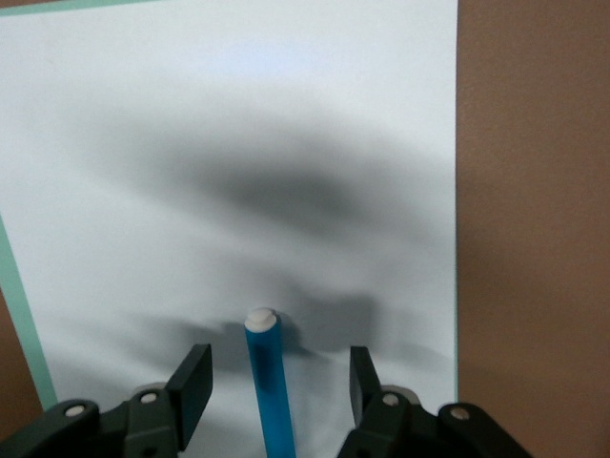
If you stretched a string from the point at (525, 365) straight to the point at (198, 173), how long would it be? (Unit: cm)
~19.0 centimetres
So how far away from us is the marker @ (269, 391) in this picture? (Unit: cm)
~17.8 centimetres
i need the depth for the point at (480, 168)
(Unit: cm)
~16.4 centimetres
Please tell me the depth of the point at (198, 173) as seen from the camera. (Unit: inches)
~6.5 inches
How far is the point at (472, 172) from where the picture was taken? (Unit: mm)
~165 millimetres
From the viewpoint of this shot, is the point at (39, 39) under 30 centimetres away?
yes
